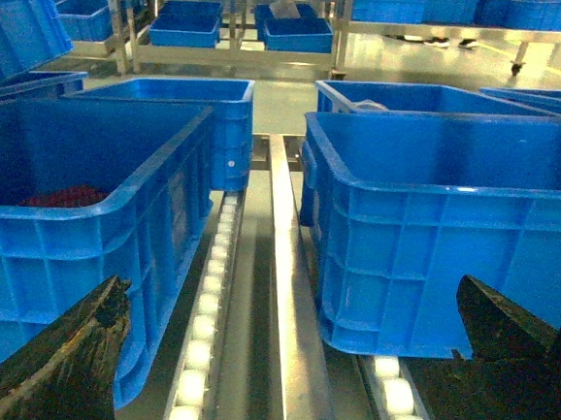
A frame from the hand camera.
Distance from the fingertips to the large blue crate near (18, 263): 0.214 m.
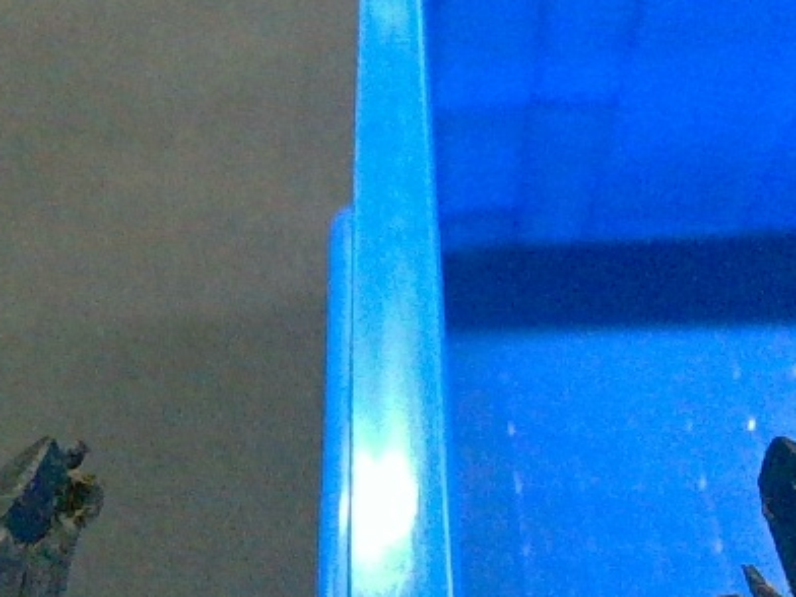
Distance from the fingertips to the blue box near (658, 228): 0.270 m.
